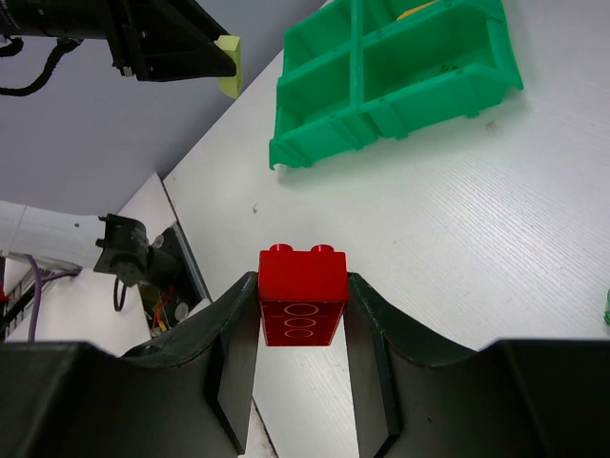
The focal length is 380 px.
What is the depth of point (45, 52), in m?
0.612
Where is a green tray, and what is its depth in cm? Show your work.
Location: (369, 75)
Edges: (277, 96), (506, 28)
Span in the image = √((506 - 277)² + (96 - 28)²) = 239 px
True span ≈ 32.0 cm
Depth = focal length × true span / span in the image = 380 × 32.0 / 239 = 50.9 cm
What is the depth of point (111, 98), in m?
0.703
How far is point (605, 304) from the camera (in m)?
0.316
